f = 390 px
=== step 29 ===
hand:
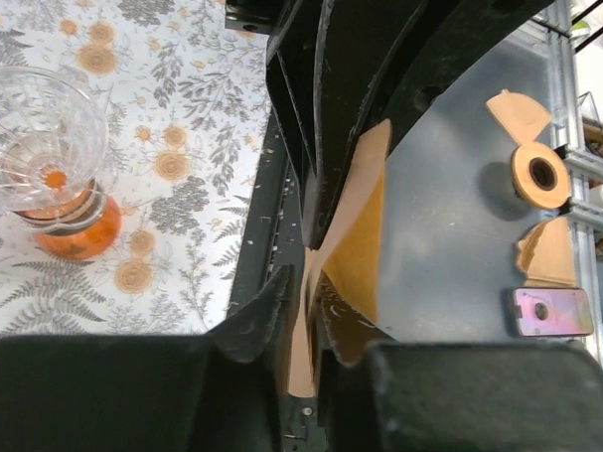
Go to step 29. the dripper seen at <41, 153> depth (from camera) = 32 centimetres
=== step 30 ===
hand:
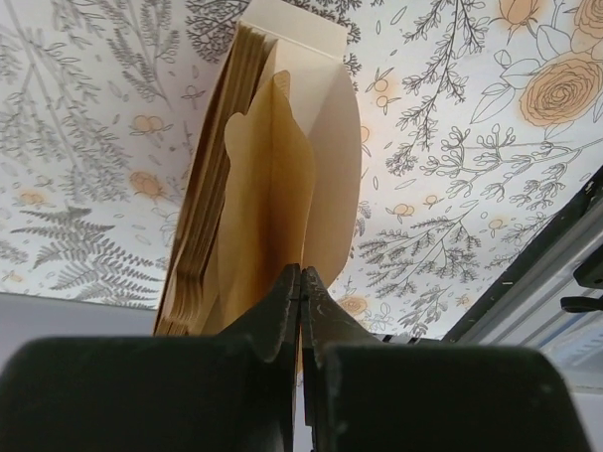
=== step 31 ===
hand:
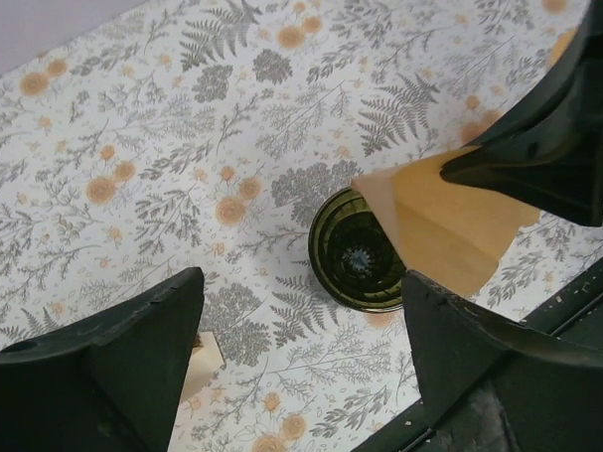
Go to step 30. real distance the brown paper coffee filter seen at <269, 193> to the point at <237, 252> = 3 centimetres
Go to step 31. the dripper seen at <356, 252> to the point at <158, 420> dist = 30 centimetres
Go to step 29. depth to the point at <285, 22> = 12 centimetres
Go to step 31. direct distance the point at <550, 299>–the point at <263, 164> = 43 centimetres
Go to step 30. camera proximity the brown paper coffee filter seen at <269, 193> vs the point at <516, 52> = The brown paper coffee filter seen at <269, 193>
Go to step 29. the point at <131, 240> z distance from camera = 46 centimetres
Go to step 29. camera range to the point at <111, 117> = 49 centimetres
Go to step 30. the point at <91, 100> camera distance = 20 centimetres
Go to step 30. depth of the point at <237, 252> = 14 centimetres
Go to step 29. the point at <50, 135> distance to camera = 31 centimetres
